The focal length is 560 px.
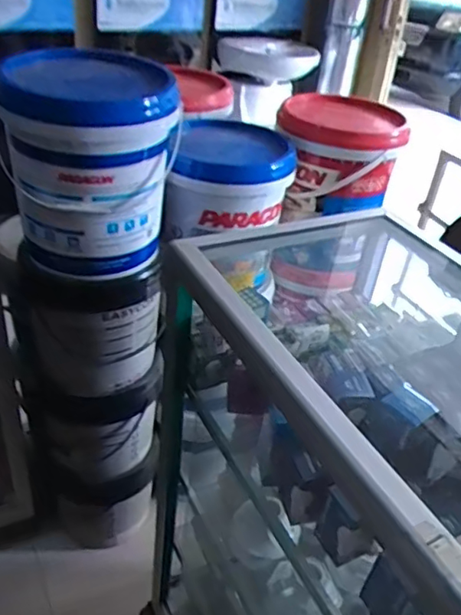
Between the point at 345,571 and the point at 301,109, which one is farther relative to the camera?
the point at 301,109

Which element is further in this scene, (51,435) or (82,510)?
(82,510)

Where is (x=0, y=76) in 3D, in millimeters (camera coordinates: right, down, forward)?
(-422, -422, 1030)

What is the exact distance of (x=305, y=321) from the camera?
3.033 feet

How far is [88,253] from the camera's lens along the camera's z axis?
102.8cm

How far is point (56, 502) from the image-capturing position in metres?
1.501

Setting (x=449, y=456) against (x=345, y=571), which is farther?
(x=345, y=571)

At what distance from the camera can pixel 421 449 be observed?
65.4 centimetres

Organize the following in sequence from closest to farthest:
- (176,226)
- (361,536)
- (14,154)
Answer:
(361,536)
(14,154)
(176,226)

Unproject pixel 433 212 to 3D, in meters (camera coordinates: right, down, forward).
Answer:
(0.720, -0.337, 2.022)

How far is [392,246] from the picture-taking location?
221.2cm

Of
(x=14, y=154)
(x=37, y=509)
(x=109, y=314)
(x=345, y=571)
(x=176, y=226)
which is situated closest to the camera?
(x=345, y=571)

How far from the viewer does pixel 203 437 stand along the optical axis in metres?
1.448

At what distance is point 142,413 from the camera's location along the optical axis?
4.376 ft

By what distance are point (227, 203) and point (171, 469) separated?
56.6 cm

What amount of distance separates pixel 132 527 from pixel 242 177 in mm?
1055

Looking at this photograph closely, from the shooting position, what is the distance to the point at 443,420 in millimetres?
651

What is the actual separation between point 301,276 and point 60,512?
36.14 inches

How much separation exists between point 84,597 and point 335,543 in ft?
3.025

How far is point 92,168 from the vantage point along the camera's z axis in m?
0.926

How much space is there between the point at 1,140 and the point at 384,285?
5.495 feet

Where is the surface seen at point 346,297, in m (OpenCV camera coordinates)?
(0.210, -0.018, 1.027)

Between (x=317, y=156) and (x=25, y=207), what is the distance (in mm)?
657
